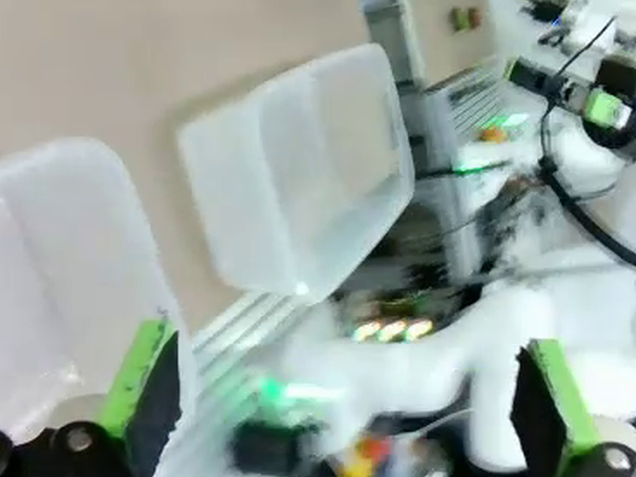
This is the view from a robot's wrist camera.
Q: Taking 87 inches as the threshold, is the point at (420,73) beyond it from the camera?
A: No
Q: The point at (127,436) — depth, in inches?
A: 4 inches
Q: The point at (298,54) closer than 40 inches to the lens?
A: Yes
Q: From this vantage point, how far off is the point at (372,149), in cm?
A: 94 centimeters
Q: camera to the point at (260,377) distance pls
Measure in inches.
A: 36 inches
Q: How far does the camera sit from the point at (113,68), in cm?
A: 50 centimeters
